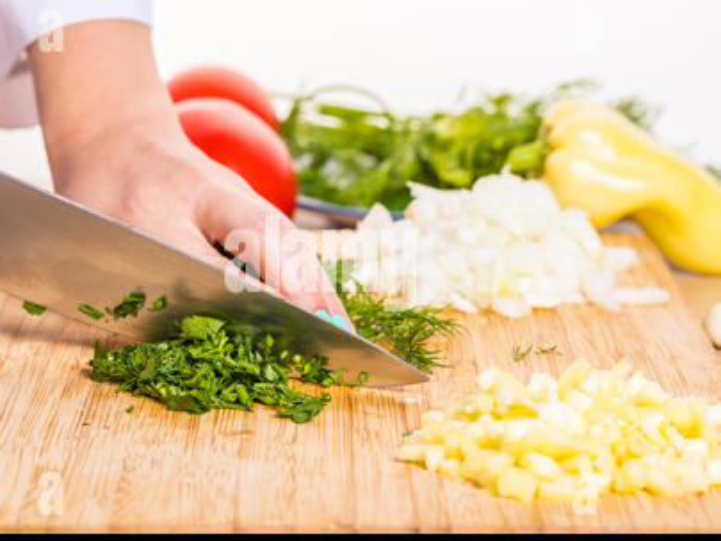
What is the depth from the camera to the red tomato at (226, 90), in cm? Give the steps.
Edges: (167, 85), (278, 116)
True span across the view ≈ 6.5 cm
Apparent span = √((278 − 167)² + (116 − 85)²) = 115 px
Focal length ≈ 1720 px
Depth = focal length × true span ÷ apparent span = 1720 × 6.5 ÷ 115 = 97.2 cm
